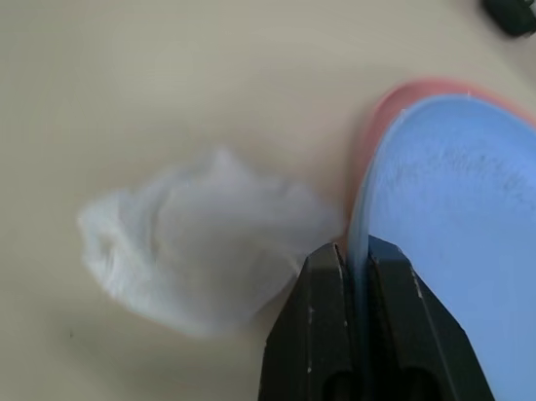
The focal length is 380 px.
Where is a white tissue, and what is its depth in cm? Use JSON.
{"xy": [161, 240], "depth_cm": 12.5}
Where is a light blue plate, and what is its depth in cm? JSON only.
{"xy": [455, 174], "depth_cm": 16.3}
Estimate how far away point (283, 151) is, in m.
0.175
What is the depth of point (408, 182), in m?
0.142
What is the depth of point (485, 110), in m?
0.168
